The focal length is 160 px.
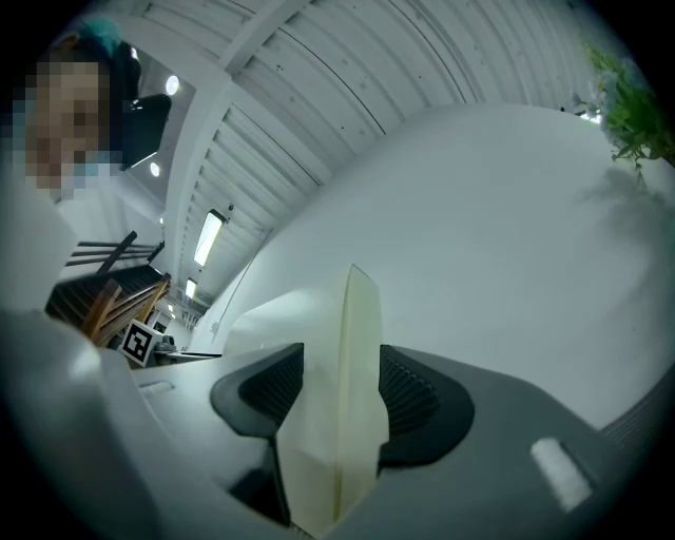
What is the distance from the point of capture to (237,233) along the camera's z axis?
6.365ft

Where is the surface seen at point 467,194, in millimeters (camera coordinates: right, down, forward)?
(219, -125, 216)

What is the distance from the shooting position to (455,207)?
8.82 inches

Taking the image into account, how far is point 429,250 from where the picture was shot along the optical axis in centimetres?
21.8

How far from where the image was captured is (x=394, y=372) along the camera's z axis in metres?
0.072

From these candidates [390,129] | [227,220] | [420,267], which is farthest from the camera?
[227,220]

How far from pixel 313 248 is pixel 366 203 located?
0.228 metres

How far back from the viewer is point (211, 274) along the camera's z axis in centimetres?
276.9

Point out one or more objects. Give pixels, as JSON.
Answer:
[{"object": "board", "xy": [354, 359]}, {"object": "green plant", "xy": [633, 105]}]

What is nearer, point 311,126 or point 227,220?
point 311,126

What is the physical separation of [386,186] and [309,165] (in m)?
0.920

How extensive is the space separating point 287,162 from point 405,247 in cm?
148.9

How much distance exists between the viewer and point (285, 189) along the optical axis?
1463 millimetres

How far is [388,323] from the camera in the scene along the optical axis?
199 millimetres

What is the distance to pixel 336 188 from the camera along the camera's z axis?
846mm

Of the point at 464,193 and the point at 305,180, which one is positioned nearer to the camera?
the point at 464,193

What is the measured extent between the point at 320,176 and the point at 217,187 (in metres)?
1.310

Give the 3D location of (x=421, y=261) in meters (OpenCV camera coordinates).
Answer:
(0.119, -0.009, 0.219)
